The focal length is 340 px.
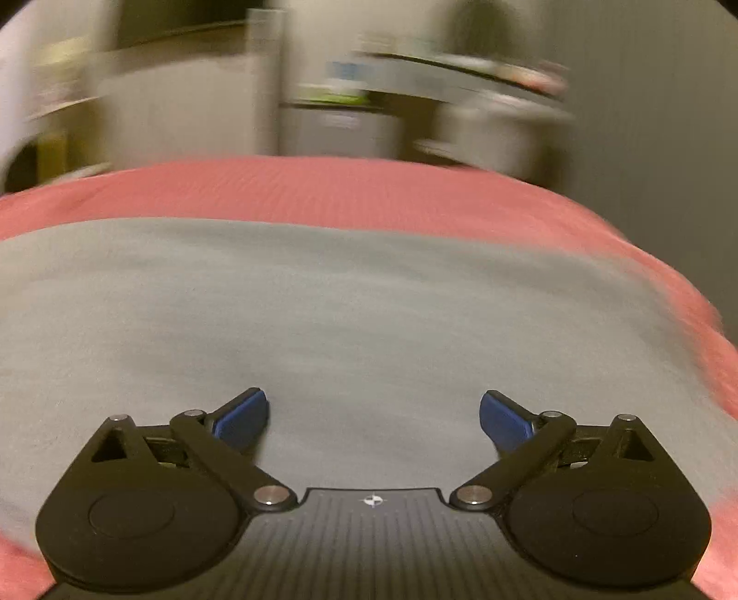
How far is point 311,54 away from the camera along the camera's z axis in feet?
4.484

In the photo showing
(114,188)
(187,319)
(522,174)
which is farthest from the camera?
(522,174)

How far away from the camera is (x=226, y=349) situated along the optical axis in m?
0.158

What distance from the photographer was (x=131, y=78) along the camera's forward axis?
48.24 inches

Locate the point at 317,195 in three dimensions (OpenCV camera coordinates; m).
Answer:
(-0.062, -0.129, 0.343)

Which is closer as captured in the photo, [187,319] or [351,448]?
[351,448]

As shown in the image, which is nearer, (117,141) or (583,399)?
(583,399)

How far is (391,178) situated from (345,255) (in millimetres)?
239

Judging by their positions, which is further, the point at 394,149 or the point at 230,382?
the point at 394,149

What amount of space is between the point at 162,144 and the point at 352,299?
2.015 m

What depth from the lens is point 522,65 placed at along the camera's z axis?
1441 mm

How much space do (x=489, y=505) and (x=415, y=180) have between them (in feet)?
1.441

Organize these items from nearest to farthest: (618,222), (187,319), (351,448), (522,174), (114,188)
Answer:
(351,448), (187,319), (114,188), (618,222), (522,174)

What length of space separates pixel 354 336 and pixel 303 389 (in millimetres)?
44

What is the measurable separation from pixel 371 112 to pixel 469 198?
1.154 meters

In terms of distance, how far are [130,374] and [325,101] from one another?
1.567 metres

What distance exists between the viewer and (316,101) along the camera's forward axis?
1330 millimetres

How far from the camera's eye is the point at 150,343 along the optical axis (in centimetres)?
15.2

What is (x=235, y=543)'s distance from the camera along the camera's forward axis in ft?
0.145

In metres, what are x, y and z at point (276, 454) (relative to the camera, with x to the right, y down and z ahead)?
(-0.037, 0.051, 0.120)

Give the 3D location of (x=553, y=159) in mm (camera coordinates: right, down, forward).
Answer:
(824, -743, 1348)

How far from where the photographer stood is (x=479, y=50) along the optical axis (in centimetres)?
139.7

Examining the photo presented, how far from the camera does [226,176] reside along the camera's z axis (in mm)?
385
